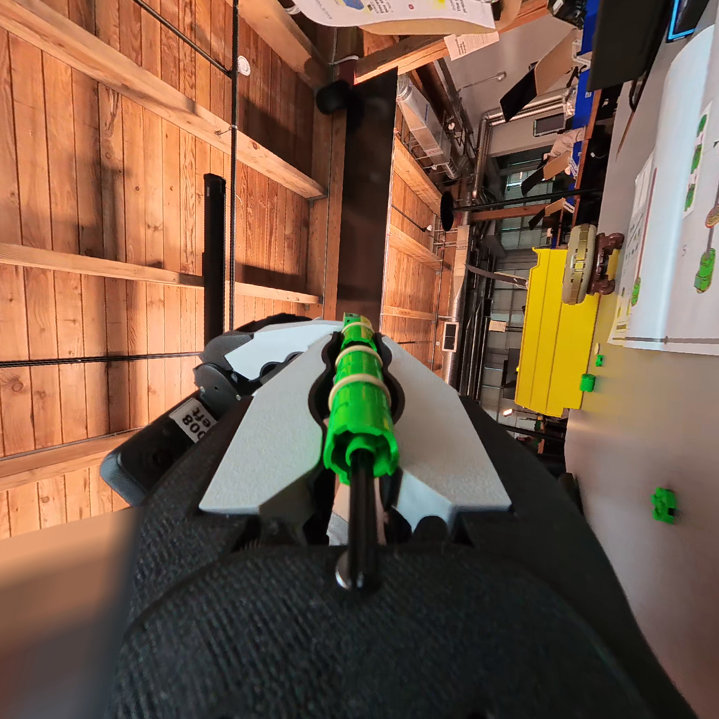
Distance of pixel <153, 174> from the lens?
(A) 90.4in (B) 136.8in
A
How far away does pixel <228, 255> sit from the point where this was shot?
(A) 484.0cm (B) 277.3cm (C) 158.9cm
B
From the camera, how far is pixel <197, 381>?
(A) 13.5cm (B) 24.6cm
B
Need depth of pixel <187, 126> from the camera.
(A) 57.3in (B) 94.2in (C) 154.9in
B
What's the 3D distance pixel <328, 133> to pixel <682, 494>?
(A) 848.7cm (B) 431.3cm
B
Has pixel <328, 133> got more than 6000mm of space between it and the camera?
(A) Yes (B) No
B
